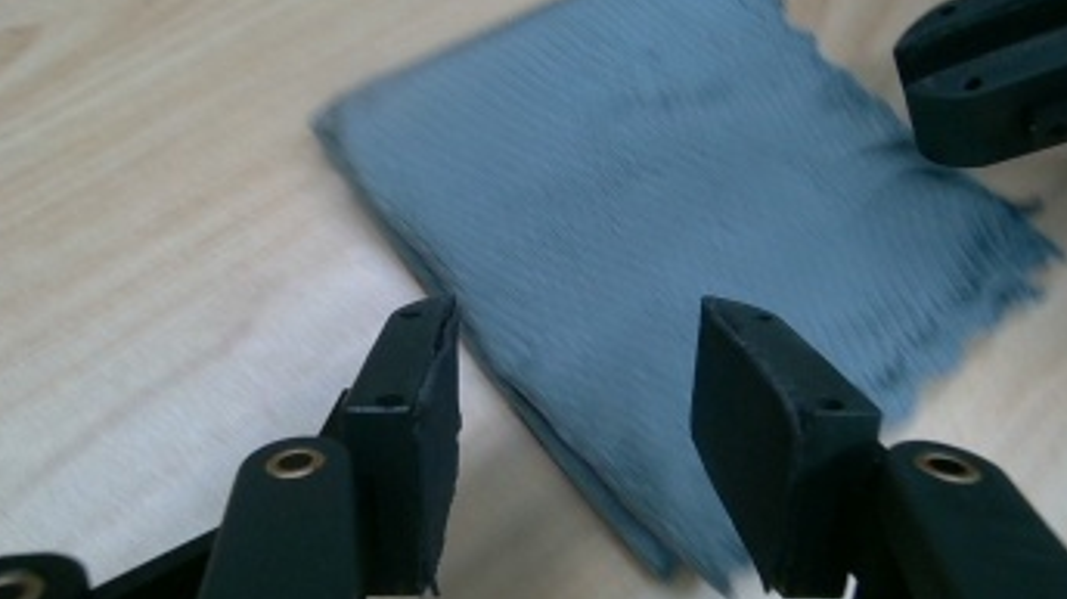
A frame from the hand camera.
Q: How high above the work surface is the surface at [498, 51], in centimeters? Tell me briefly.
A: Measured up from the work surface, the surface at [498, 51] is at 0.0 centimeters.
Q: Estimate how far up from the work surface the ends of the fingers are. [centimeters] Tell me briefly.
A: The tool tip's height over the work surface is 1.8 centimeters.
